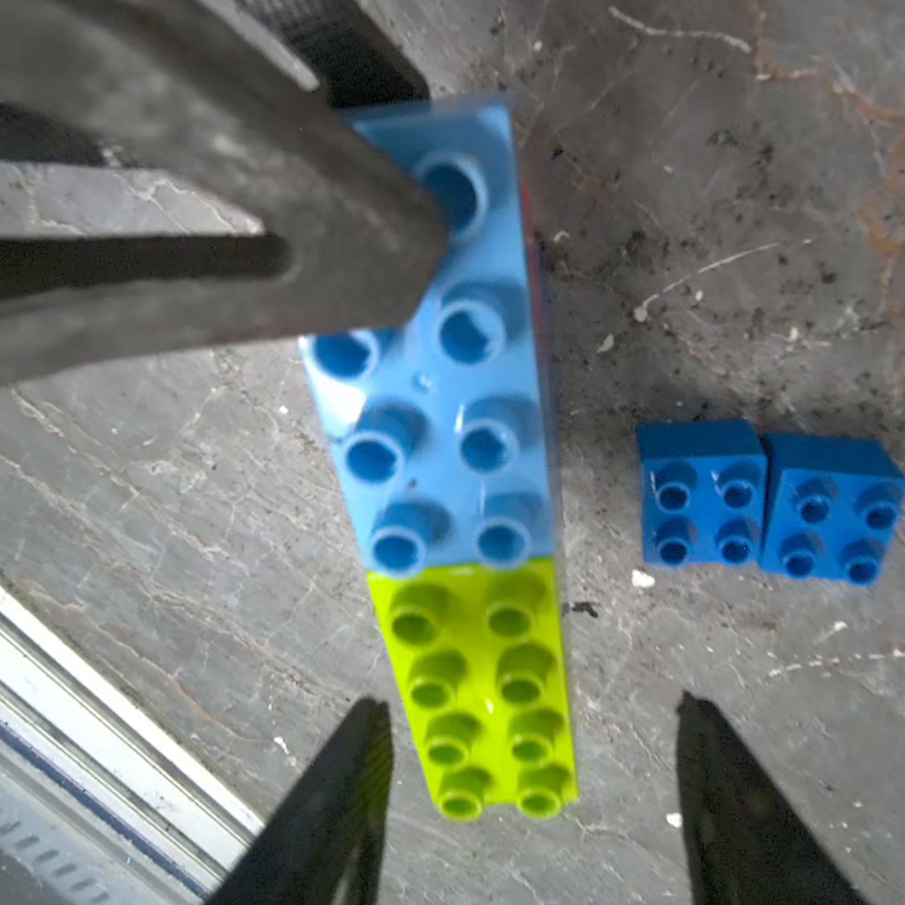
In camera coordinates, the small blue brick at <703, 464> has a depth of 0.157 meters.
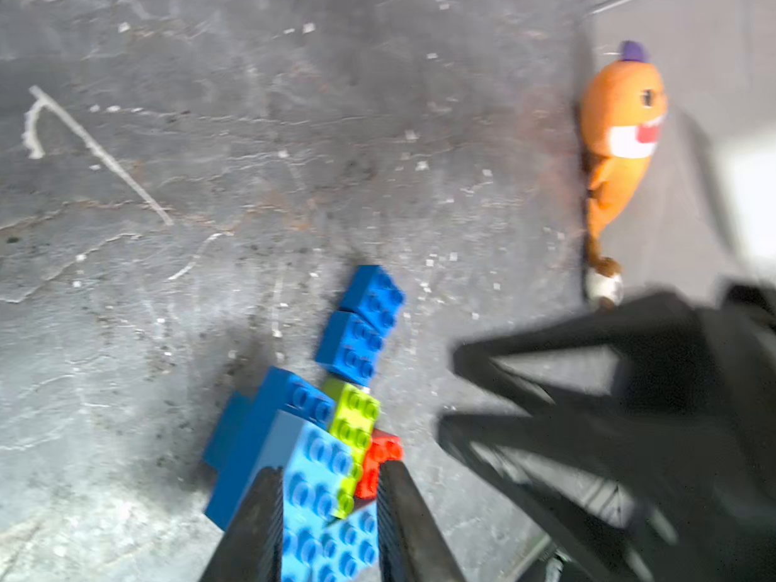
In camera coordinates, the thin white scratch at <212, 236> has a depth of 0.207 meters.
